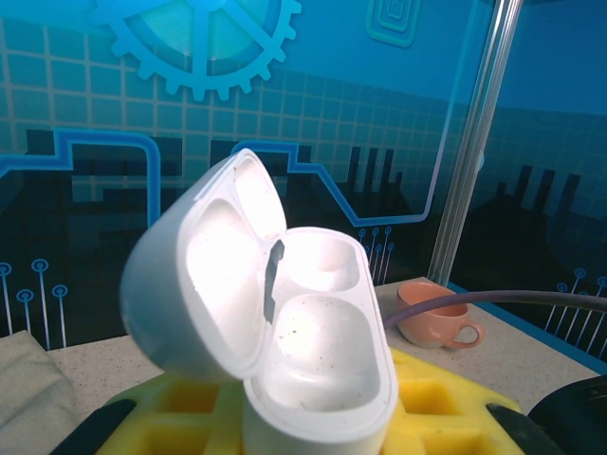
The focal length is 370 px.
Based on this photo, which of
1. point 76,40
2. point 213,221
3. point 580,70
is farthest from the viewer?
point 580,70

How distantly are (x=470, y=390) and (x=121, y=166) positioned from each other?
50.3 centimetres

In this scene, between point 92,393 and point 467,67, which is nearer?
point 92,393

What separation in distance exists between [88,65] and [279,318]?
1.584ft

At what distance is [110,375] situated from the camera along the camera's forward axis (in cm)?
46.5

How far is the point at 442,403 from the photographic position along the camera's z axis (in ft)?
0.215

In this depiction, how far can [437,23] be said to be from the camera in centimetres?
68.6

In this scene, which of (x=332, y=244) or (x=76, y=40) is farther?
(x=76, y=40)

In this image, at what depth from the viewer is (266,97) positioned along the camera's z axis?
55.4 centimetres

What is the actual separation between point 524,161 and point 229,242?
0.830 meters

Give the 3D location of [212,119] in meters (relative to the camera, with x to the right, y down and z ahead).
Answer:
(-0.128, -0.152, 0.523)

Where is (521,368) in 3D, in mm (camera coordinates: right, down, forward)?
(350, 227, 587)

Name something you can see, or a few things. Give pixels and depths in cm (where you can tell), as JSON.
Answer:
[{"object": "lid", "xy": [204, 284]}, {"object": "charging case", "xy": [318, 351], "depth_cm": 6.1}]

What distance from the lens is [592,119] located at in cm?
64.3

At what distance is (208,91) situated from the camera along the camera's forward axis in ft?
1.662

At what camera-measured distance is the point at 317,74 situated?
1.927 ft

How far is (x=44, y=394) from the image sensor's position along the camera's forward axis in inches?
14.80

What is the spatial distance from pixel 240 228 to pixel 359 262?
0.029 meters
